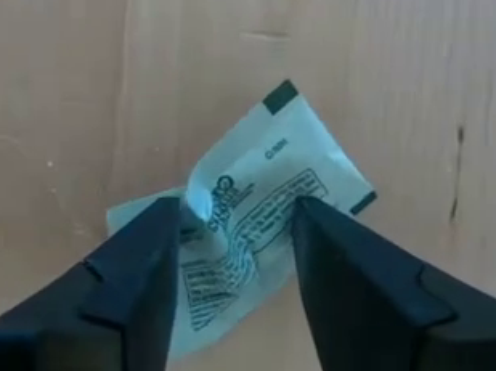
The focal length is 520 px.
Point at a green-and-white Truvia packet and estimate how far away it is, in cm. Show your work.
Position in the image: (278, 161)
Endpoints: (195, 167), (282, 285)
Span in pixels = sqrt((282 - 195)^2 + (285 - 167)^2) = 147 px
Real span: about 2.8 cm
Distance from the camera = focal length * real span / span in pixels = 520 * 2.8 / 147 = 9.9 cm
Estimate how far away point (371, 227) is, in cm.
10.5
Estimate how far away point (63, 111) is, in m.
0.102
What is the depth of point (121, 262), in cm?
7.5
